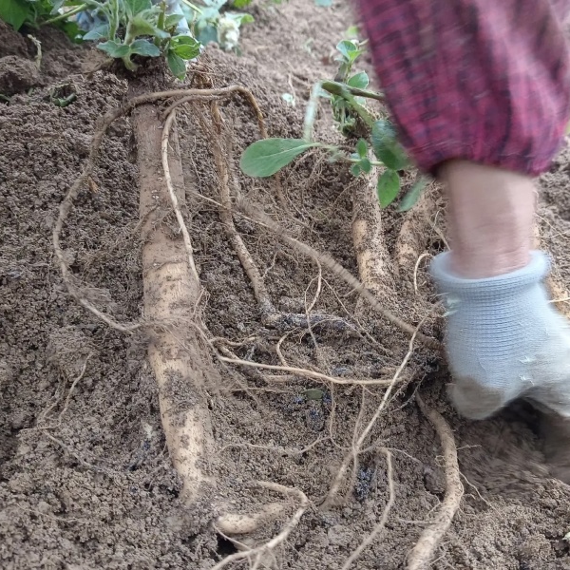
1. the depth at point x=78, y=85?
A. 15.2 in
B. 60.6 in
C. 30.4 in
C
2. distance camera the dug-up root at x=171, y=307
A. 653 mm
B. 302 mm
A
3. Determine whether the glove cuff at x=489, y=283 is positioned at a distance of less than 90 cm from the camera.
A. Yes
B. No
A
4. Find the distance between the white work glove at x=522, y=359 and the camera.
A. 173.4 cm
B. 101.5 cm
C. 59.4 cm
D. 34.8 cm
C
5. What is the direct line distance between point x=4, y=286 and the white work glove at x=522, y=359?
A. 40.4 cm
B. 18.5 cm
A
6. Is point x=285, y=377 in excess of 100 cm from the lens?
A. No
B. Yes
A
